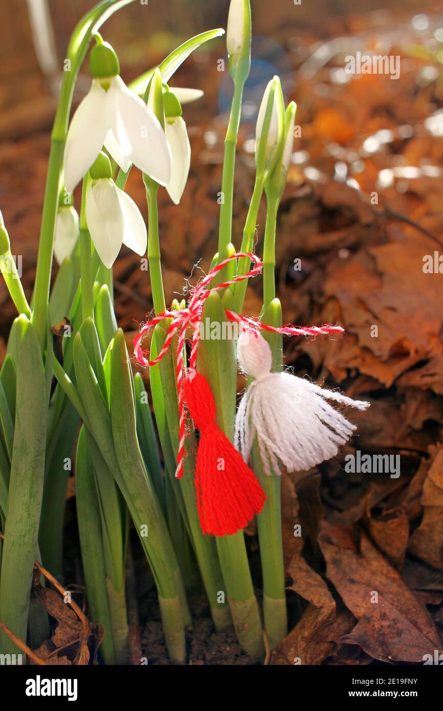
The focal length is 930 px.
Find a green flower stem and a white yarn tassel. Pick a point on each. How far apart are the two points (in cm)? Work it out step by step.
Green flower stem: at (229, 546), depth ≈ 20.1 cm
White yarn tassel: at (286, 414), depth ≈ 19.0 cm
Gap across the image ≈ 3.2 cm
Depth gap = 20.1 − 19.0 = 1.1 cm
Distance = √(gap across the image² + depth gap²) = √(3.2² + 1.1²) = 3.4 cm
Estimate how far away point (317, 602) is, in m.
0.21
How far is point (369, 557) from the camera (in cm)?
22.9
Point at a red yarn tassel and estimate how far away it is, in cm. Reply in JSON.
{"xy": [219, 468], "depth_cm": 18.9}
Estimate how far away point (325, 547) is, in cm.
22.9
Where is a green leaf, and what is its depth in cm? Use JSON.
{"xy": [145, 499], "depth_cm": 19.8}
